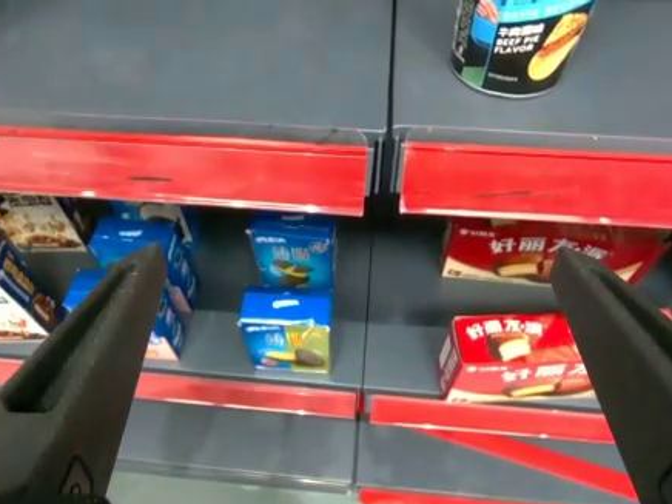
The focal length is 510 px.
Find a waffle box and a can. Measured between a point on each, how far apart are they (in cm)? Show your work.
Waffle box: at (498, 248), depth ≈ 67.2 cm
Can: at (518, 36), depth ≈ 25.8 cm
Difference across the image ≈ 15.7 cm
Depth difference = 67.2 − 25.8 = 41.4 cm
Straight-line distance = √(difference across the image² + depth difference²) = √(15.7² + 41.4²) = 44.3 cm
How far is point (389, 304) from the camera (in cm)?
71.9
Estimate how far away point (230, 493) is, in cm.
109.0
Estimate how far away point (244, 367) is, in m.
0.676
